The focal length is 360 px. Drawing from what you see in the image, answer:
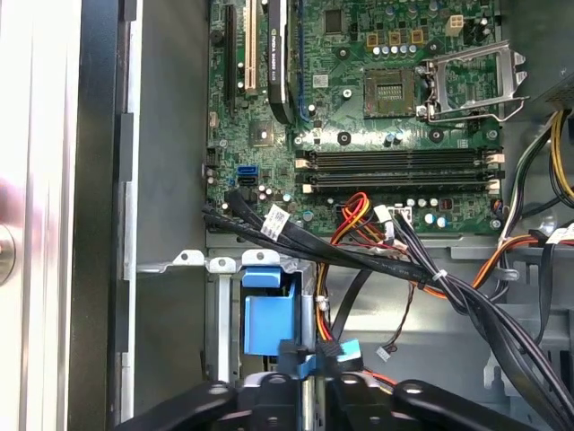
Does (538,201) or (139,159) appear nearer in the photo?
(139,159)

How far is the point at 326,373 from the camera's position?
0.123 metres

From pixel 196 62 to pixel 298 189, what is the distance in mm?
134

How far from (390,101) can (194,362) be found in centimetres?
26.8

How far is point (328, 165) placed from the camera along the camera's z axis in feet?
0.958

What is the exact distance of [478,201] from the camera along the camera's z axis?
28.5cm

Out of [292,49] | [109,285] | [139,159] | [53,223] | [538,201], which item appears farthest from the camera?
[53,223]

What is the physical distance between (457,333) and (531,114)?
18.6cm

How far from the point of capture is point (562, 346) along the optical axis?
272 mm

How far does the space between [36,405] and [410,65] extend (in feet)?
1.538

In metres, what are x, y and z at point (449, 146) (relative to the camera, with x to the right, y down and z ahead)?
(0.134, -0.059, 0.289)

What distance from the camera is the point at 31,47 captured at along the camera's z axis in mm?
365

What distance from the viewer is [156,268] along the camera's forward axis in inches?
6.73

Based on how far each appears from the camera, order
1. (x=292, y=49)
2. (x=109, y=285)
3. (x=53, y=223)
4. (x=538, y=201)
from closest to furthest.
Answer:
(x=109, y=285)
(x=292, y=49)
(x=538, y=201)
(x=53, y=223)

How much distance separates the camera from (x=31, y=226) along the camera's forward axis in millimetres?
355

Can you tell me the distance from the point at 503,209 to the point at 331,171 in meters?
0.139

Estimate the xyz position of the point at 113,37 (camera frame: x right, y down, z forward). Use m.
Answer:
(-0.077, -0.082, 0.159)

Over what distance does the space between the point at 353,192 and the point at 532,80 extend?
149 millimetres

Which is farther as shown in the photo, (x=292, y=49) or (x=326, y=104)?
(x=326, y=104)

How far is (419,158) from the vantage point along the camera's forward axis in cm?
28.4

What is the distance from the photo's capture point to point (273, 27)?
0.244m

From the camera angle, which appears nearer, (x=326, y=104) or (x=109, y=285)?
(x=109, y=285)

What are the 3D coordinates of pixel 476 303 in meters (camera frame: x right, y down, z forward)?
(0.119, 0.052, 0.218)
